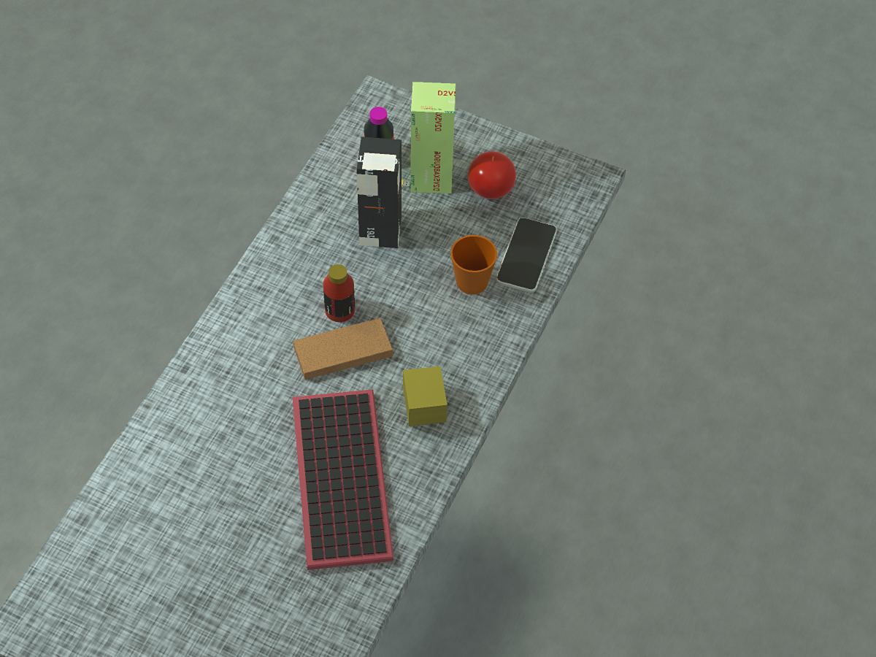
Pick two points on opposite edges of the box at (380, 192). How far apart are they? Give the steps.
Real size ≈ 7.1 cm
Opposite edges: (358, 192), (401, 192)
Size in pixels = 401 - 358 = 43 px
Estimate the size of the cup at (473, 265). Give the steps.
Real size ≈ 9.8 cm
Opposite edges: (473, 235), (473, 293)
Size in pixels = 293 - 235 = 58 px
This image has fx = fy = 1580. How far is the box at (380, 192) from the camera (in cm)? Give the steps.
Depth = focal length · real size / size in pixels = 1580 · 7.1 / 43 = 260.9 cm
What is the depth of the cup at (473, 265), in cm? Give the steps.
Depth = focal length · real size / size in pixels = 1580 · 9.8 / 58 = 267.0 cm
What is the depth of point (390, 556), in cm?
236.5
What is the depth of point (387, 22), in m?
4.132
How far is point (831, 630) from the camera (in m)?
3.189
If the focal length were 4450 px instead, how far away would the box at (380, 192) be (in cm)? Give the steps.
Depth = focal length · real size / size in pixels = 4450 · 7.1 / 43 = 734.8 cm
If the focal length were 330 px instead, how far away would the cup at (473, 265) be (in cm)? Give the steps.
Depth = focal length · real size / size in pixels = 330 · 9.8 / 58 = 55.8 cm
